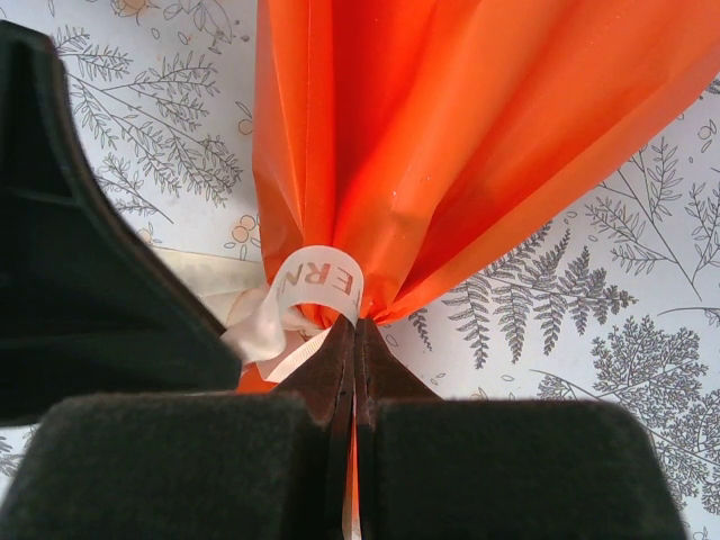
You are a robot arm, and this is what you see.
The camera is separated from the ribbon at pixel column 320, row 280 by 6.0 in.
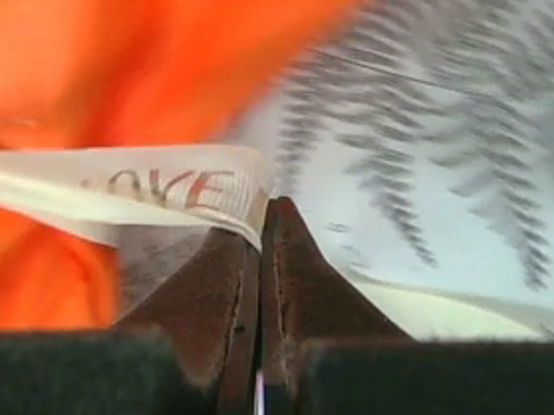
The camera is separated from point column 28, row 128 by 7.4 in.
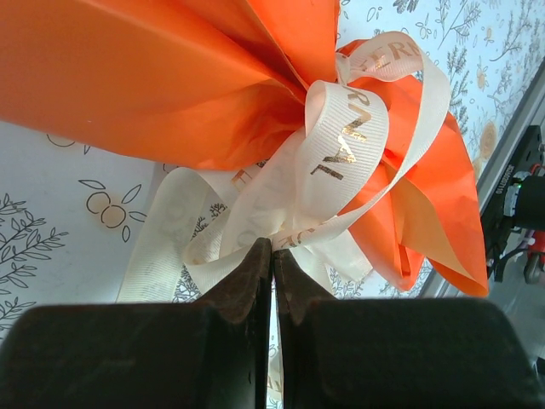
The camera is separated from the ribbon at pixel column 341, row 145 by 3.8 in.
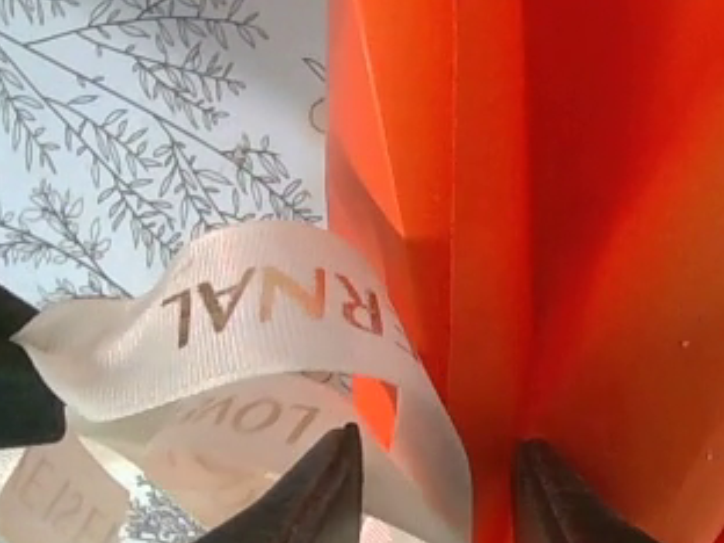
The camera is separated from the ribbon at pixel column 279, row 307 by 4.9 in.
